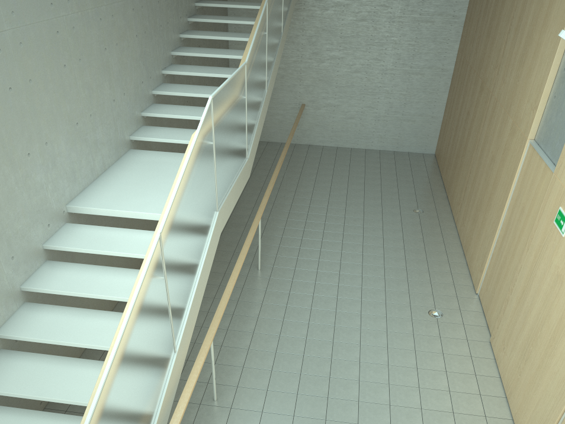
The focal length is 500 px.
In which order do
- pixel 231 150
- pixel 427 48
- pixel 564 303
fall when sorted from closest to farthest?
pixel 564 303 < pixel 231 150 < pixel 427 48

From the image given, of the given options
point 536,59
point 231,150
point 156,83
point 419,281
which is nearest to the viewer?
point 231,150

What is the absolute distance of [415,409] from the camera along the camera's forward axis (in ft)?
15.9

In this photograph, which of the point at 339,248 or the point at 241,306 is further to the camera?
the point at 339,248

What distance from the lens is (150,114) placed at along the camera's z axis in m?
7.18

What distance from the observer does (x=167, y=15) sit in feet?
26.8

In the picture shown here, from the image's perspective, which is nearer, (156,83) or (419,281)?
(419,281)

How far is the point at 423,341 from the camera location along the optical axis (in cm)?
590

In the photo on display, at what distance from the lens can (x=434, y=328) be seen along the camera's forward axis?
6154mm

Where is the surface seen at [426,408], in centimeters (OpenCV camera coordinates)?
(149, 196, 488)

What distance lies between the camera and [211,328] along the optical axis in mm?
4622

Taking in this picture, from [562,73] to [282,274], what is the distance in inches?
153

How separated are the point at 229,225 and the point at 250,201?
1.03m

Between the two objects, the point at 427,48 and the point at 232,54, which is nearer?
the point at 232,54

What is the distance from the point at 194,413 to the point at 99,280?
1.56 metres

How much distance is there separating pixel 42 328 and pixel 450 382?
13.5ft

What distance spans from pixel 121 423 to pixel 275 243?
212 inches

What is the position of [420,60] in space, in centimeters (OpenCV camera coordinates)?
(281, -294, 1162)

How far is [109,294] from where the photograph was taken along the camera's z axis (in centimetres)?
435

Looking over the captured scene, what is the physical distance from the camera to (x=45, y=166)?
4.90m

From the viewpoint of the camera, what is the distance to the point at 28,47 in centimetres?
471

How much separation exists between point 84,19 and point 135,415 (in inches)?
166

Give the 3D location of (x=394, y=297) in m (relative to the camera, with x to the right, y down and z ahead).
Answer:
(1.51, 1.13, 6.77)
